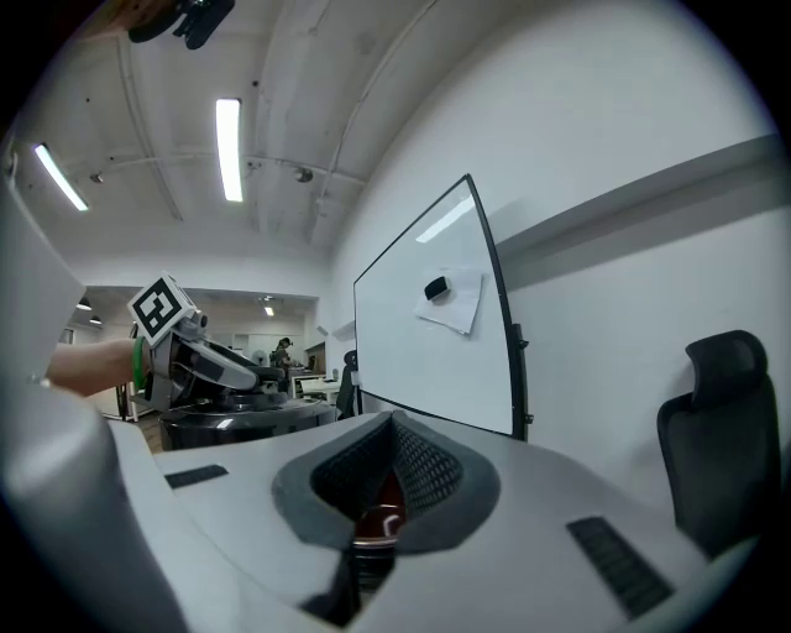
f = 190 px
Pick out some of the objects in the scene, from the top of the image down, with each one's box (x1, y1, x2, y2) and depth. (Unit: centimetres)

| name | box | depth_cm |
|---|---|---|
| whiteboard | [355, 176, 524, 438] | 87.1 |
| fluorescent ceiling light | [417, 195, 475, 244] | 57.1 |
| white paper sheet | [414, 267, 483, 335] | 61.7 |
| black whiteboard eraser | [424, 276, 450, 300] | 66.6 |
| black office chair | [336, 350, 357, 420] | 163.3 |

